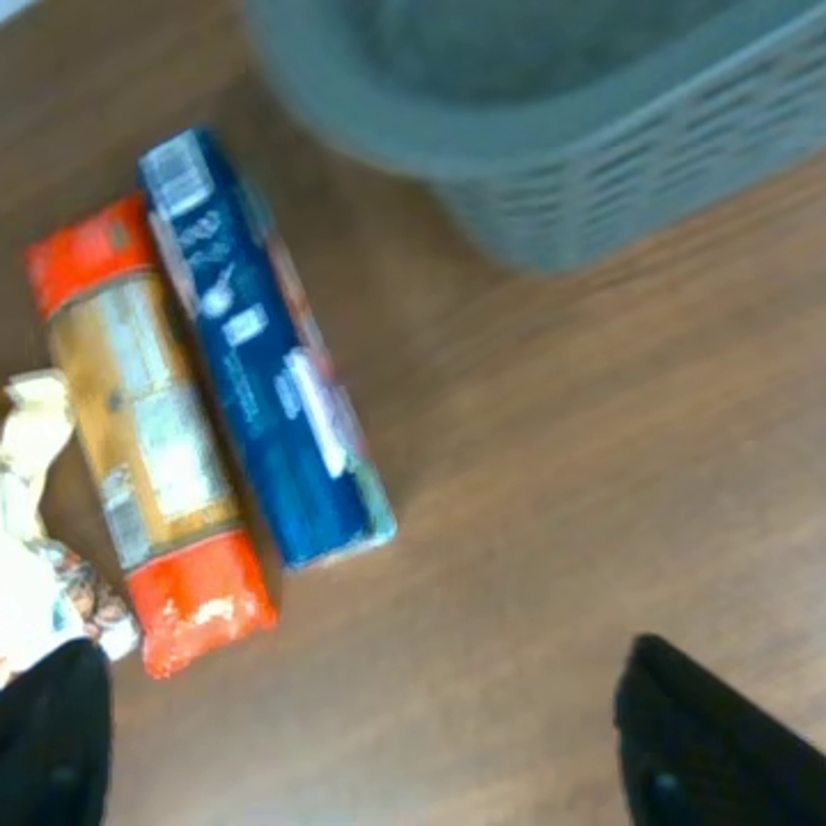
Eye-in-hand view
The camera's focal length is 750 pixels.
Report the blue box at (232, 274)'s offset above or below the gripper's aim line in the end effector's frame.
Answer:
Down by 1.7 in
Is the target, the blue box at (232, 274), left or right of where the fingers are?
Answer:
Left
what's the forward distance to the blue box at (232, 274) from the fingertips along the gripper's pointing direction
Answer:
About 13.7 in
